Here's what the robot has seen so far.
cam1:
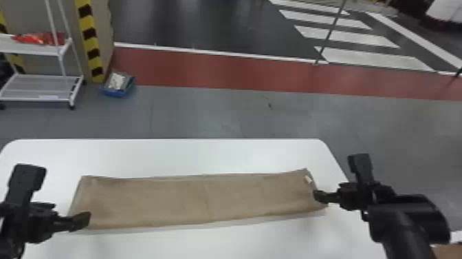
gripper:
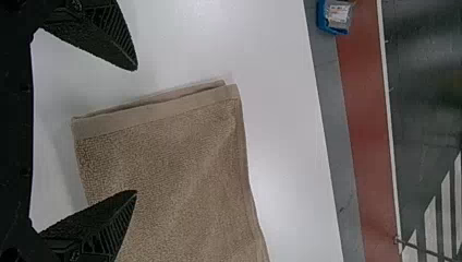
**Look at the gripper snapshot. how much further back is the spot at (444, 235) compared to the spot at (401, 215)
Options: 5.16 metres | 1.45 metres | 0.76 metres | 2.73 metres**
1.45 metres

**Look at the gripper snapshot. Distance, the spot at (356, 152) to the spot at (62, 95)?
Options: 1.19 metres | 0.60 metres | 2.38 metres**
2.38 metres

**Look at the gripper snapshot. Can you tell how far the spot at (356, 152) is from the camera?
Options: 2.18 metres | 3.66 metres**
2.18 metres

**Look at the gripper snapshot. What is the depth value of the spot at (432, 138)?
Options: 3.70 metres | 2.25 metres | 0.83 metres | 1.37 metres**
3.70 metres

